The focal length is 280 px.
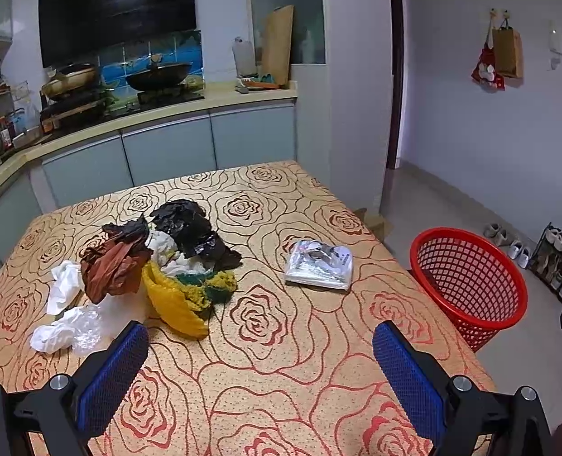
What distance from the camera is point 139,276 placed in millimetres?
217

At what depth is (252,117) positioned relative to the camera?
1.11 meters

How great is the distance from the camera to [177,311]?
217mm

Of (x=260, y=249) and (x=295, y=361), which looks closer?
(x=295, y=361)

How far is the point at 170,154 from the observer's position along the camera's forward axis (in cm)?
103.9

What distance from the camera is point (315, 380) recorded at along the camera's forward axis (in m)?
0.21

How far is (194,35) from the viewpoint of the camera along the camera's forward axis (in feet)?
4.09

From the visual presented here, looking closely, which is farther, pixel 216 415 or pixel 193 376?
pixel 193 376

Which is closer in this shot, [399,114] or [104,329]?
[104,329]

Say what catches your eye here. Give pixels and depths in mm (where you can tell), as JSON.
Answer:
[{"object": "rose-patterned table", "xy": [281, 400], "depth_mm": 197}, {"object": "clear flat packet", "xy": [320, 264]}, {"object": "black bag", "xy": [190, 232], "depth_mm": 305}, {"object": "brown bag", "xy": [113, 264], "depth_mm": 195}, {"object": "kitchen counter", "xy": [168, 110], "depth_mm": 952}, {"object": "yellow bag", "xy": [177, 309], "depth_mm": 215}]

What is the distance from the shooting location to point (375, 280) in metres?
0.31

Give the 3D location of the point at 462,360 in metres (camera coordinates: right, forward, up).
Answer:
(0.184, 0.212, -0.126)

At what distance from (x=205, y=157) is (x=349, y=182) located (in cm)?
61.5

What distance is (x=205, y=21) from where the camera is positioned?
1.22 meters

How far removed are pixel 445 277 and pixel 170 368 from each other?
0.46 m

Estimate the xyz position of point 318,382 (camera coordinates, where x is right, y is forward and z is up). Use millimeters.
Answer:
(34, 211, -131)

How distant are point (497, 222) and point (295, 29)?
1.79 meters

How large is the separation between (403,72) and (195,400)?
8.425 ft
